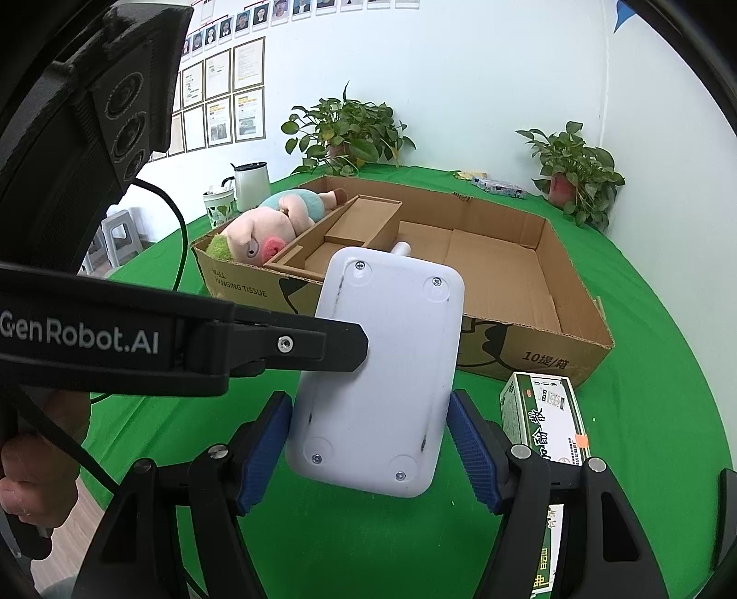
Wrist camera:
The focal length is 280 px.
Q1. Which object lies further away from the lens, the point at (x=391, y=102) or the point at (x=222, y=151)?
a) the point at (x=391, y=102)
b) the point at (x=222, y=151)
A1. b

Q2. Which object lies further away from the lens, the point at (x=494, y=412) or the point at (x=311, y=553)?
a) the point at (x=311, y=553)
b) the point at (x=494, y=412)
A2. b

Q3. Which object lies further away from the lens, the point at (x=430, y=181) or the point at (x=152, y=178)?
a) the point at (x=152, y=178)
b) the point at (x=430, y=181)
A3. a

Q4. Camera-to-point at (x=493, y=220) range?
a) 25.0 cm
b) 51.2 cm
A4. b

